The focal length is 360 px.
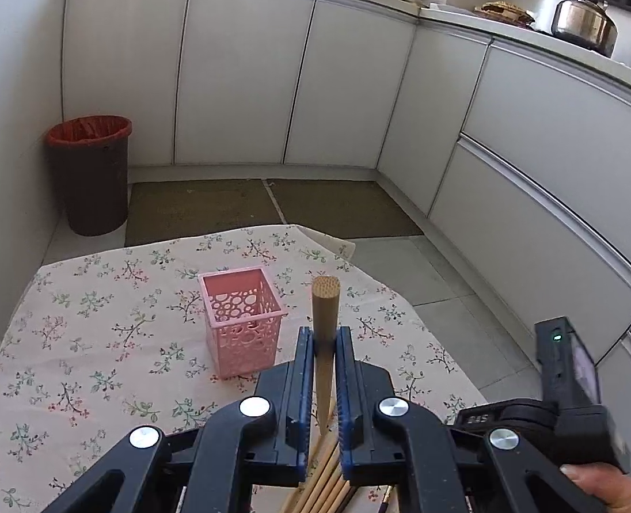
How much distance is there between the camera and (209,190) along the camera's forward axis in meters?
1.21

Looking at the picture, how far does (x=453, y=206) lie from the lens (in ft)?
3.45

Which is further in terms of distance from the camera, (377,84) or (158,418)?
(377,84)

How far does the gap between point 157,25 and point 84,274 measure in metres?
0.82

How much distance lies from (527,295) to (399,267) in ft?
1.33

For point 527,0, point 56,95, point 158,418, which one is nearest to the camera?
point 158,418

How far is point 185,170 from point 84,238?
1.482ft

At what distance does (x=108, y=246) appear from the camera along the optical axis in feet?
2.91

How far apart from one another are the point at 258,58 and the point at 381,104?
51.1cm

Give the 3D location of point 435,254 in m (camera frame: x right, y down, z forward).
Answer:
(0.410, -0.005, 1.168)

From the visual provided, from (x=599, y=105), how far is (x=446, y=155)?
1.811 feet

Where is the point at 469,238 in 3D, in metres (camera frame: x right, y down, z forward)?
(0.466, -0.053, 1.005)

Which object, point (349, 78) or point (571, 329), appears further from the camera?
point (349, 78)

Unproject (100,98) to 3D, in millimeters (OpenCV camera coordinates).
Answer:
(-691, -498, 900)

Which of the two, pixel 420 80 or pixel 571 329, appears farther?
pixel 420 80

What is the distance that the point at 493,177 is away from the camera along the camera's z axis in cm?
89.0

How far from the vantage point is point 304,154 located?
4.294 feet

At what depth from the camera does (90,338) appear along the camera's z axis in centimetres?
37.6

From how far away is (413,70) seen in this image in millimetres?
1145

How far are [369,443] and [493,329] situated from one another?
100.5cm

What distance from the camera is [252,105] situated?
1112mm

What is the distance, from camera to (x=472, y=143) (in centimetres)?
94.1

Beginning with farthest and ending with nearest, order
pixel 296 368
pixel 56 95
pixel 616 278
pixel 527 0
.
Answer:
1. pixel 527 0
2. pixel 56 95
3. pixel 616 278
4. pixel 296 368
